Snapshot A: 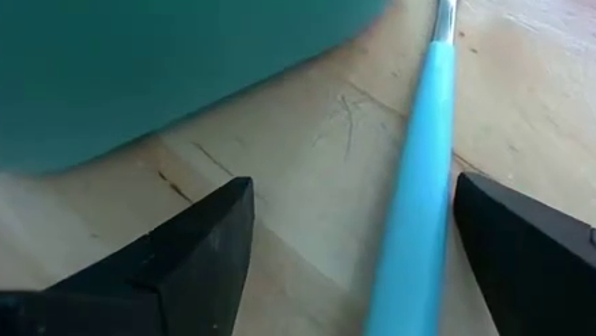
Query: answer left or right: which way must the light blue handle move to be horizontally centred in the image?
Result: left
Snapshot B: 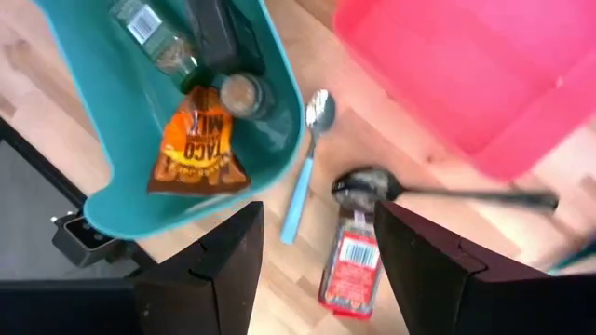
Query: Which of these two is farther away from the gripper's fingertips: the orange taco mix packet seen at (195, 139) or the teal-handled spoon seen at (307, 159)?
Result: teal-handled spoon
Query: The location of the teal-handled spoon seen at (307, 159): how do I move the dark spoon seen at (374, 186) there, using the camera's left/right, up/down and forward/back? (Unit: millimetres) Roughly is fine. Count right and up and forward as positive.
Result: (-64, 27, 16)
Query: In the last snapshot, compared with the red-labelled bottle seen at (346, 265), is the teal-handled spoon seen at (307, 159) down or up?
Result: up
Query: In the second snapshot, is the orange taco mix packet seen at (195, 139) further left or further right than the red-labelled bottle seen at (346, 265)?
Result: left
